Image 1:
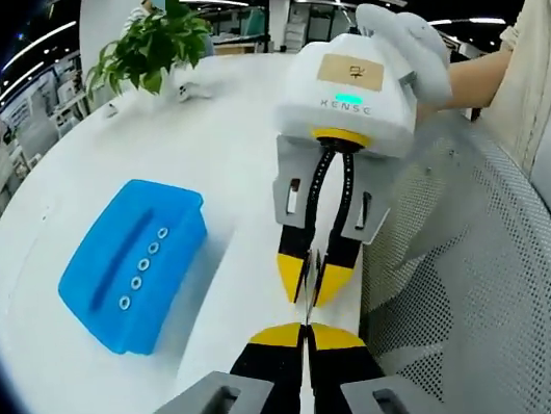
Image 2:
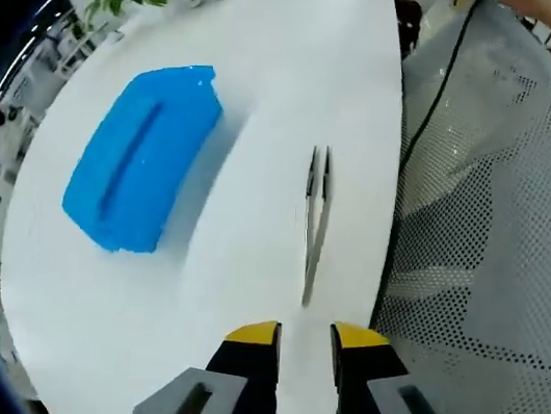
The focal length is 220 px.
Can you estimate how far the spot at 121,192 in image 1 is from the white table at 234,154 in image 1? 19.3 cm.
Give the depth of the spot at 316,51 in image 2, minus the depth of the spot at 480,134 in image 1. 7.8 cm.
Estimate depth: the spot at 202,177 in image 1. 31.3 cm.
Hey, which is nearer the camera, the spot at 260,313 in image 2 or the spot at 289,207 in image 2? The spot at 260,313 in image 2.
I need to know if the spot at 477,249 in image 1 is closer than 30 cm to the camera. Yes.
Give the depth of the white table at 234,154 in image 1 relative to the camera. 35.2 cm.
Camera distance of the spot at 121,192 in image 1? 21.4 cm.
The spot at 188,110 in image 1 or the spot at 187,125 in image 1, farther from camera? The spot at 188,110 in image 1.
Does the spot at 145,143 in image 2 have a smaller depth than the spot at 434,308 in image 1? No.
